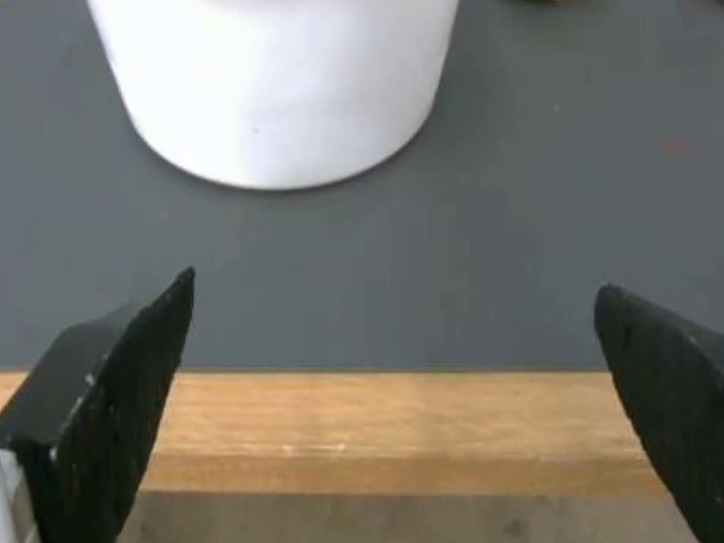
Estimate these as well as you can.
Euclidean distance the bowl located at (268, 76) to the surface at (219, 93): 22 mm.
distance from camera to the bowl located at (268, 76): 206 mm.
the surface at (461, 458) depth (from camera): 184 mm.
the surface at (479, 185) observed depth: 279 mm.
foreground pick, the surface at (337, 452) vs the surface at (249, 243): The surface at (337, 452).
